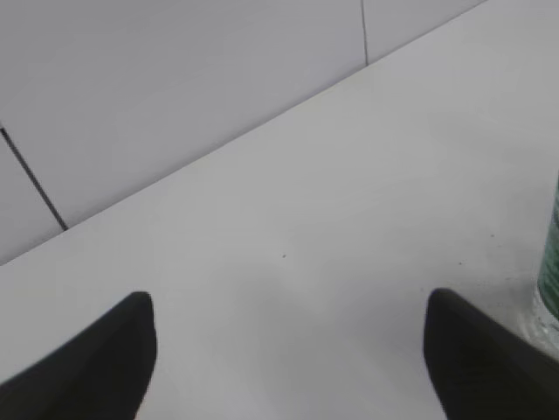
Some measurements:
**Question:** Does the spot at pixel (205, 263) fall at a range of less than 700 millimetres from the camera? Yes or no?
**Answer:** yes

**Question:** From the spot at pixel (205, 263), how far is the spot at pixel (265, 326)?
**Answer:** 76 millimetres

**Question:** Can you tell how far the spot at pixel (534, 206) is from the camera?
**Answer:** 292 millimetres

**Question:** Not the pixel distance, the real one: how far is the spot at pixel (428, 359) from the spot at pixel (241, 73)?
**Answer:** 365 millimetres

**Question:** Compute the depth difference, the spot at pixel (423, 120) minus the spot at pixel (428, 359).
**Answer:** 288 millimetres

